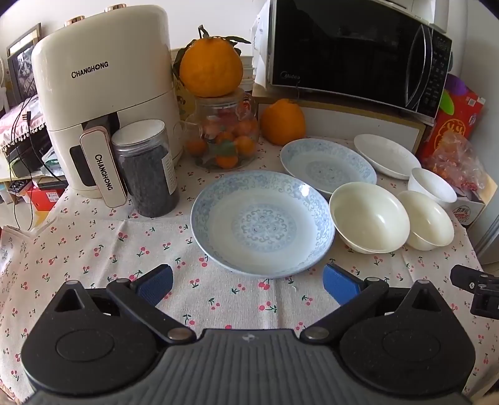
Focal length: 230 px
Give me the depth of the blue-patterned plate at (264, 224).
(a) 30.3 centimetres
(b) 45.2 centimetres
(a)
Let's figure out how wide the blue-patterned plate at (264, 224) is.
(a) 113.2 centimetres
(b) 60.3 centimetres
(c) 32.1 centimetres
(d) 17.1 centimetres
(d)
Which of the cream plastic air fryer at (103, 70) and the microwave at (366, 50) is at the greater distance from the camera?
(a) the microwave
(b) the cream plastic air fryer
(a)
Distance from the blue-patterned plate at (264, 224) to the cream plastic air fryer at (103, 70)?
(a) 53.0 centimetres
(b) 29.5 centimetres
(b)
